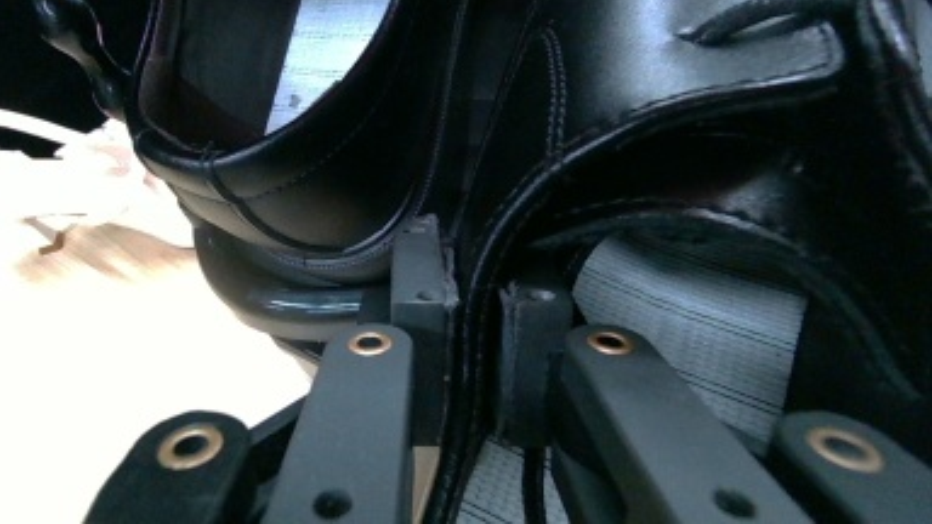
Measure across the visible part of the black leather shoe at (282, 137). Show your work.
Real size ≈ 8.3 cm
Edge pixels: (137, 131), (448, 144)
Size in the image = √((448 - 137)² + (144 - 131)²) = 311 px
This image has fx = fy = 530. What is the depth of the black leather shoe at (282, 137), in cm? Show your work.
Distance from the camera = focal length · real size / size in the image = 530 · 8.3 / 311 = 14.1 cm
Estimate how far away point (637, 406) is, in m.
0.061
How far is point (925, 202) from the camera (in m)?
0.066
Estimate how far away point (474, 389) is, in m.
0.086
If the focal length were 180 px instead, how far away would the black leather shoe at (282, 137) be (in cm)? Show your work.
Distance from the camera = focal length · real size / size in the image = 180 · 8.3 / 311 = 4.8 cm
